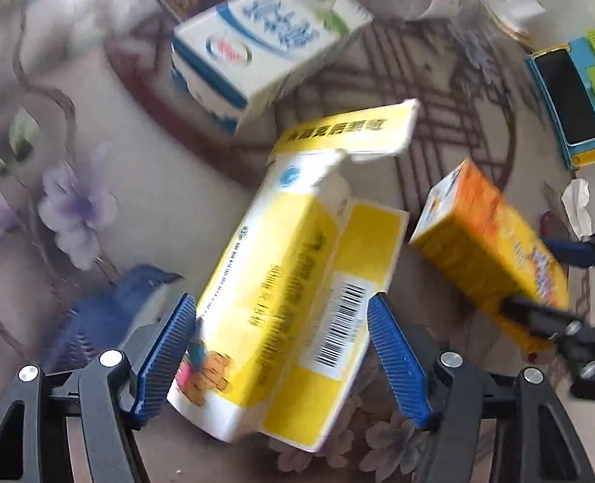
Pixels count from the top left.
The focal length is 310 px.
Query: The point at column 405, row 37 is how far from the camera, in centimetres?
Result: 21.3
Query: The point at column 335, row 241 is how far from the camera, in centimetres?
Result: 12.7
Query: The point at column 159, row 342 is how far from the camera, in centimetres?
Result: 8.1
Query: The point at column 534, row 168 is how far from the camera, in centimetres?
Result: 27.7
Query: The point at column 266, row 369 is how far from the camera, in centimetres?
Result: 10.5
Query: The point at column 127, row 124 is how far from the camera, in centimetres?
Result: 12.7
